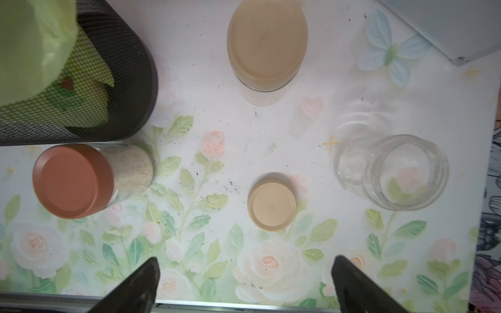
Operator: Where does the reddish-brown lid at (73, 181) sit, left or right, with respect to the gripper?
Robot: Easy: left.
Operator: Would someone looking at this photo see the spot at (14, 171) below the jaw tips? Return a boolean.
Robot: False.
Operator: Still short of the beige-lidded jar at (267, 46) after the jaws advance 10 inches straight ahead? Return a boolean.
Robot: false
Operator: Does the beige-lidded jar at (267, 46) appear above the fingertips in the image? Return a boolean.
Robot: True.
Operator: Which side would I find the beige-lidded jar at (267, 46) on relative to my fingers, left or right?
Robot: Right, that's it.
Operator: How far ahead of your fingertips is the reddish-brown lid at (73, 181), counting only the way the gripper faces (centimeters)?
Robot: Estimated 10.5 centimeters.
